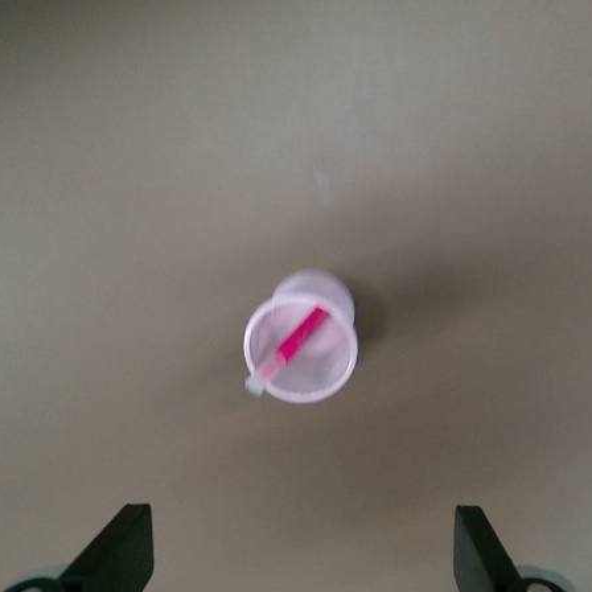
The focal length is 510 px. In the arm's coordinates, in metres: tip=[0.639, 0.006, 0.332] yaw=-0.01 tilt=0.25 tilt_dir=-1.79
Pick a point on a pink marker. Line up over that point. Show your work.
Pink marker: pixel (257, 382)
Where the gripper would land: (345, 271)
Error right in the picture ≈ -0.067 m
Error up in the picture ≈ -0.064 m
Picture right, in the arm's axes = (cos(yaw), sin(yaw)) = (cos(-0.01), sin(-0.01)) = (1.000, -0.010)
Picture up, in the arm's axes = (-sin(yaw), cos(yaw)) = (0.010, 1.000)
Move = error right * picture right + error up * picture up = -0.067 * (1.000, -0.010) + (-0.064) * (0.010, 1.000) = (-0.068, -0.063) m
Target = tip + move = (0.639, 0.006) + (-0.068, -0.063) = (0.571, -0.057) m
Length of the move = sqrt((-0.068)^2 + (-0.063)^2) = 0.093 m
Already lined up (within 0.02 m)? 0.093 >= 0.02, so no
